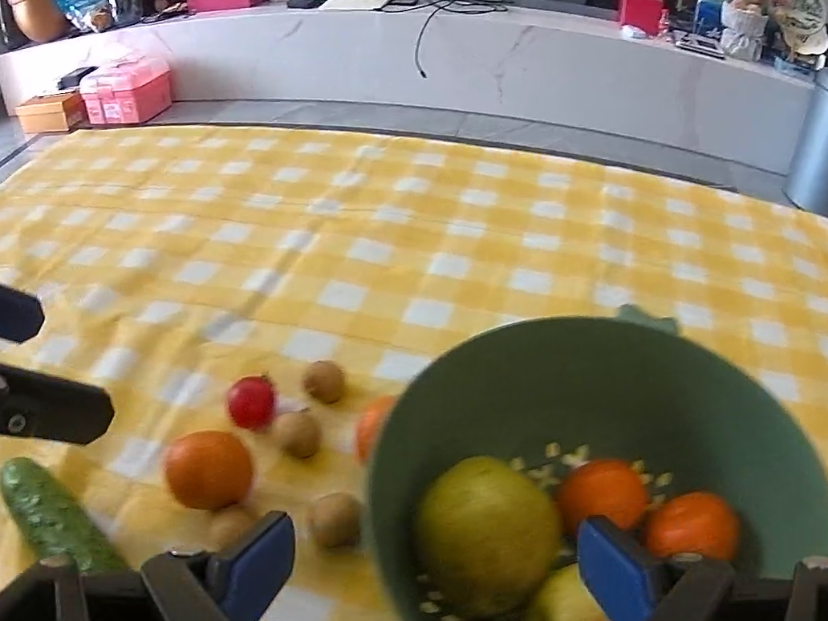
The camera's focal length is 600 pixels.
Q: Splitting the picture with one vertical line so the green pear at [488, 530] and the cucumber at [53, 520] land on different sides, which side gets the cucumber at [53, 520]: left or right?
A: Left
Q: If the image is rotated 180 degrees, which side of the green pear at [488, 530] does the cucumber at [53, 520] end up on: left or right?
A: Right
Q: Which border of the frame, left or right, lies furthest from the green colander bowl at [752, 403]?
A: Left
